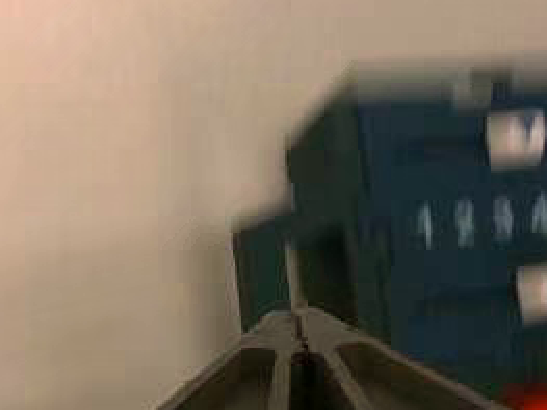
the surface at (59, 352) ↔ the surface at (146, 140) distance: 3.9 inches
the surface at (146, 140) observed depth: 15.7 inches
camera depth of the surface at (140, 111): 15.7 inches
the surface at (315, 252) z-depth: 13.1 inches
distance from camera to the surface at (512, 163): 13.7 inches
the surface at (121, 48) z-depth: 15.7 inches
